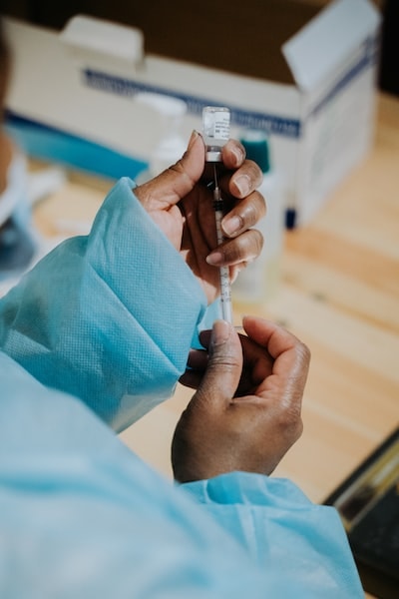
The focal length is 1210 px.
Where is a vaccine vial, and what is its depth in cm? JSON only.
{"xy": [215, 131], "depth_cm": 76.9}
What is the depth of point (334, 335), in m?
1.051
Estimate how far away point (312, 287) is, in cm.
112.1
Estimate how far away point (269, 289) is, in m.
1.098
